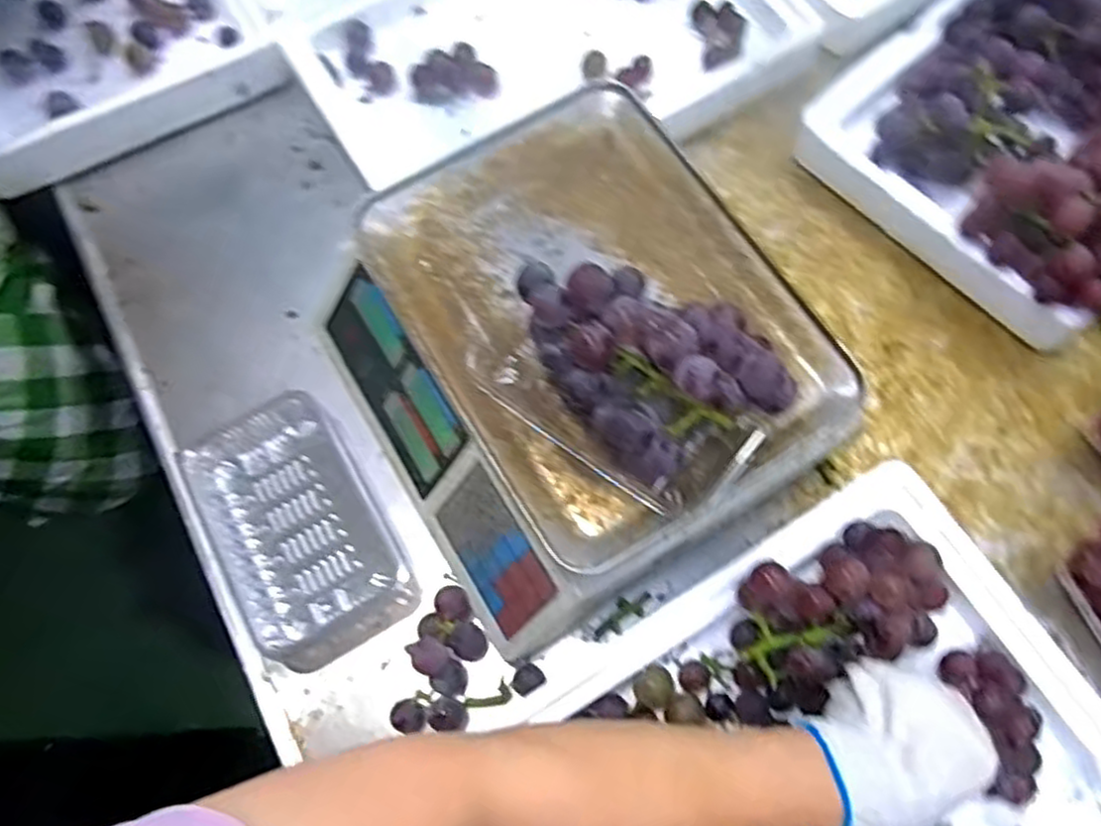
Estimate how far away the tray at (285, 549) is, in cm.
55.8
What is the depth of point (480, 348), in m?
0.49
